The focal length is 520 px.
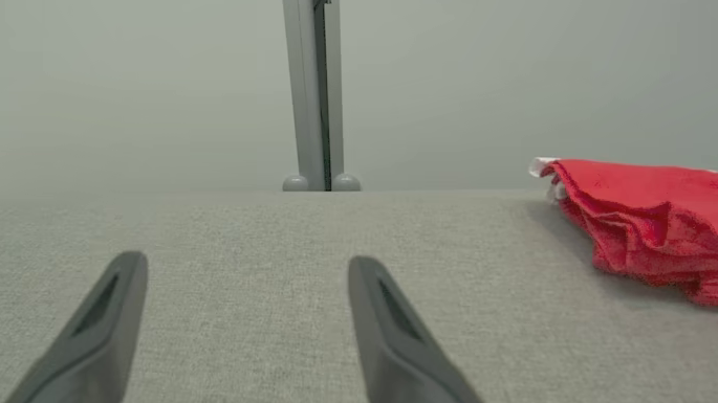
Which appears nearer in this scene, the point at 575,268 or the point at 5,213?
the point at 575,268

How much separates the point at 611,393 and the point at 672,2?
512 millimetres

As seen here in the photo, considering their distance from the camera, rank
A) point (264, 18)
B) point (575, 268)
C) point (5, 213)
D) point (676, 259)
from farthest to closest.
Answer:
point (264, 18)
point (5, 213)
point (575, 268)
point (676, 259)

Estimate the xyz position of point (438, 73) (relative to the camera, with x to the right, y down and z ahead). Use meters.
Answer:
(0.090, -0.151, 0.649)

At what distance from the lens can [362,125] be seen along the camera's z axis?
685 mm

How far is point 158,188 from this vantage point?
29.08 inches

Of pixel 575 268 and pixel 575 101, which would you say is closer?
pixel 575 268

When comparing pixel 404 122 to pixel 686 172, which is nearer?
pixel 686 172

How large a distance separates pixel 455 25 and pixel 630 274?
0.398m

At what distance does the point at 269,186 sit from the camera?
733 mm

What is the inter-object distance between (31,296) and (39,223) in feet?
0.414

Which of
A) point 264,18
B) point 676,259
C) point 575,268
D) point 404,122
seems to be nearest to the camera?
point 676,259

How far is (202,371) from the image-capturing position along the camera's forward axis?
0.778 ft

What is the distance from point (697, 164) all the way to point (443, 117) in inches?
11.83

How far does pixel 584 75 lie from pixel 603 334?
44.8cm

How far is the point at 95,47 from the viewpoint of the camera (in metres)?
0.642

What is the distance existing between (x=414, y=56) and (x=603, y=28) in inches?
7.76

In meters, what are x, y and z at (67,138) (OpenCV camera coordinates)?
(-0.435, -0.099, 0.706)

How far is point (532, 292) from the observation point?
0.978 ft

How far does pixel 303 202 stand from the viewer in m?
0.411

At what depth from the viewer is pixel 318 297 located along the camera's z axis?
289 millimetres

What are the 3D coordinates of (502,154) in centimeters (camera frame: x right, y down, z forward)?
(17.5, -5.8, 69.5)

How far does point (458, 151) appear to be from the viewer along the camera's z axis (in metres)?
0.696
